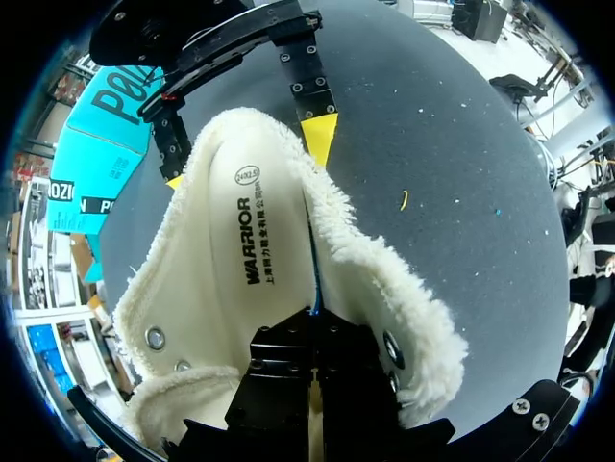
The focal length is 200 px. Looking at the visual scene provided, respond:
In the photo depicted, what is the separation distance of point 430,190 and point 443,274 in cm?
5.3

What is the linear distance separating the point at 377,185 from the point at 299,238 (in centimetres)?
6.0

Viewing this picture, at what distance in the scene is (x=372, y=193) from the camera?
120mm

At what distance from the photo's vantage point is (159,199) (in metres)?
0.178

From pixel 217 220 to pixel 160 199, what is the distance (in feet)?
0.449

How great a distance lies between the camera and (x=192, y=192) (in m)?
0.093

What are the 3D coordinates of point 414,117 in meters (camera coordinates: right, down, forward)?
(0.072, -0.085, 0.113)

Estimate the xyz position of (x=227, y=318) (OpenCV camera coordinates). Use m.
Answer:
(-0.048, 0.046, 0.102)

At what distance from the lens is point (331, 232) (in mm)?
89

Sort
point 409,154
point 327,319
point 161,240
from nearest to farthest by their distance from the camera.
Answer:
point 161,240 < point 327,319 < point 409,154

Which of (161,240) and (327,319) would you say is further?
(327,319)

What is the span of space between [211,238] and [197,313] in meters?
0.044

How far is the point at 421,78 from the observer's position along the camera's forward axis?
0.363 ft

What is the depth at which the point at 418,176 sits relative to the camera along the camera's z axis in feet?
0.369

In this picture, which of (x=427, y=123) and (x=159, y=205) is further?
(x=159, y=205)

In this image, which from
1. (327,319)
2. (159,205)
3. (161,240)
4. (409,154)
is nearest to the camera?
(161,240)

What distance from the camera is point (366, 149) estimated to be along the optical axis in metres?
0.122

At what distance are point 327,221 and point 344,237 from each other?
1.0 cm

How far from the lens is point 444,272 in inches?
4.15

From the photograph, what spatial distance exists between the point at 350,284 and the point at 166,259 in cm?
8.3

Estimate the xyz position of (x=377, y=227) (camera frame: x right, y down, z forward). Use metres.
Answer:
(0.039, -0.006, 0.118)

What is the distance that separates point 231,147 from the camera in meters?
0.103
